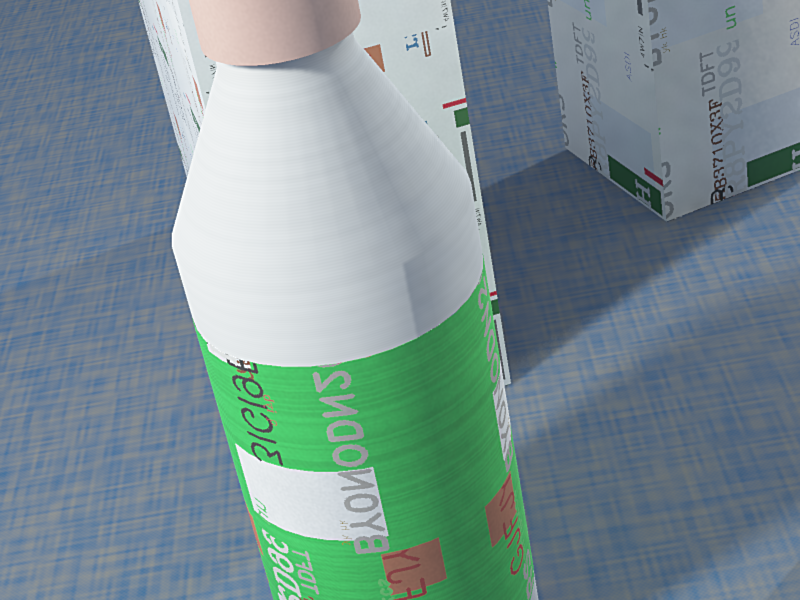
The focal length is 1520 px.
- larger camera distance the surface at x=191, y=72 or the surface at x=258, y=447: The surface at x=191, y=72
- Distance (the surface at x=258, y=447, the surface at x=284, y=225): 5 cm
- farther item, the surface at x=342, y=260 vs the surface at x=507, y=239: The surface at x=507, y=239
